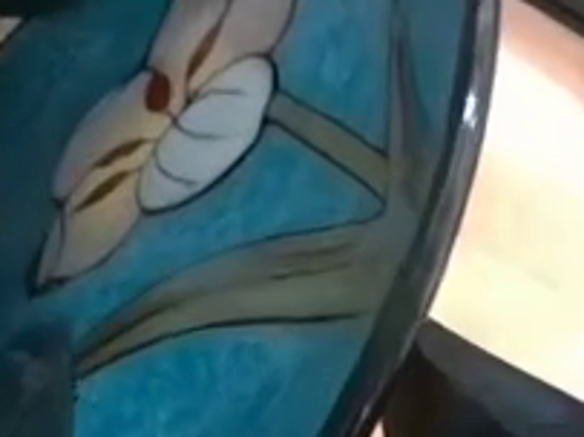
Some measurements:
Depth to the spot at (x=194, y=162), please. Use cm. Digits only.
16.2
Tell me the distance between the camera and the spot at (x=93, y=194). Use cm. Digits only.
18.3
Find which of the spot at (x=35, y=320) and the spot at (x=271, y=352) lies farther from the camera.
spot at (x=35, y=320)
Please compute the straight-line distance between the spot at (x=271, y=352) and the spot at (x=35, y=320). Use cm. Digits only.
7.0
Measure the spot at (x=194, y=162) to the spot at (x=513, y=7), straight line. Use cm. Digits only.
21.1
